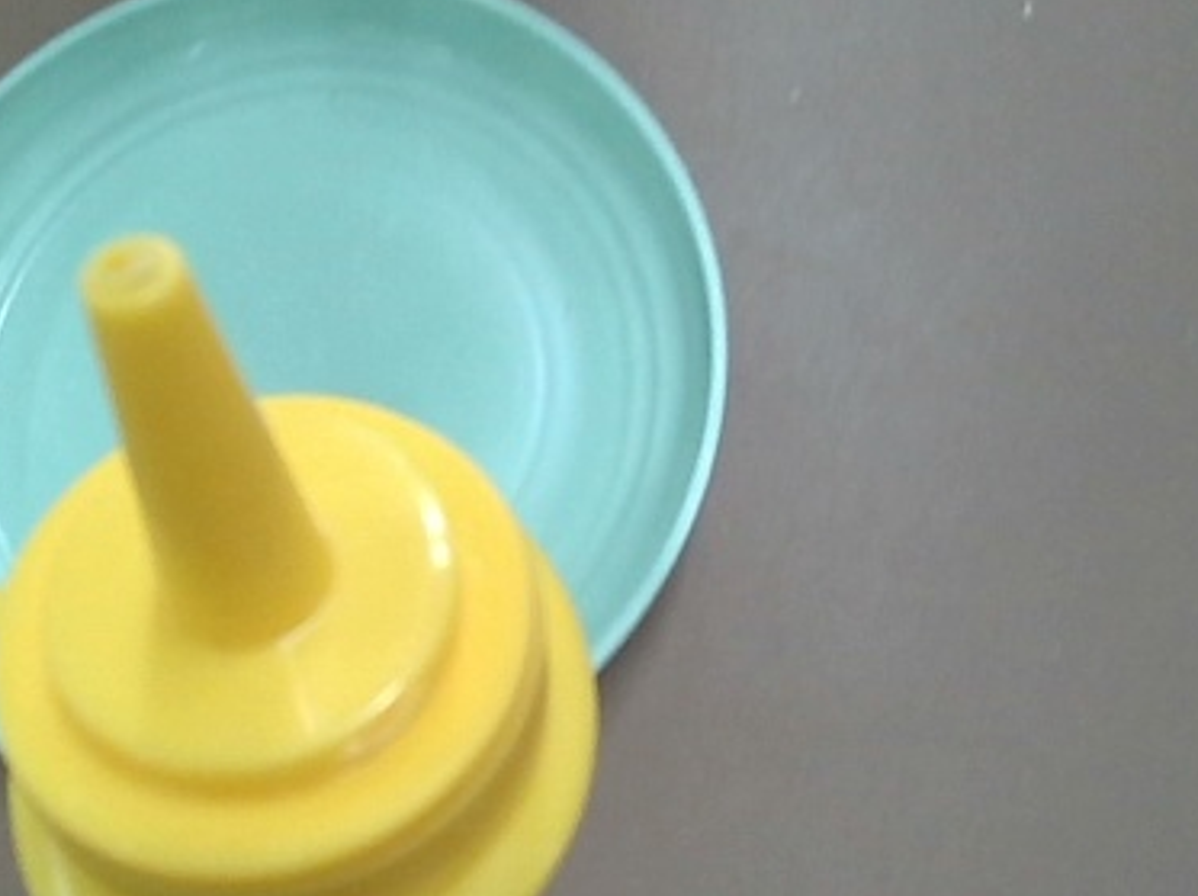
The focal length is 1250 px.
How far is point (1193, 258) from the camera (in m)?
0.28
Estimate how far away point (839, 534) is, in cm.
27.4
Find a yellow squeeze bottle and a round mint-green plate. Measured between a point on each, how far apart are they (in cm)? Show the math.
Yellow squeeze bottle: at (297, 669), depth: about 9.3 cm
Round mint-green plate: at (431, 213), depth: about 29.7 cm
Gap across the image: about 7.2 cm
Depth gap = 29.7 - 9.3 = 20.4 cm
Straight-line distance = sqrt(gap across the image^2 + depth gap^2) = sqrt(7.2^2 + 20.4^2) = 21.6 cm
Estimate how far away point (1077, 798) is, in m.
0.25
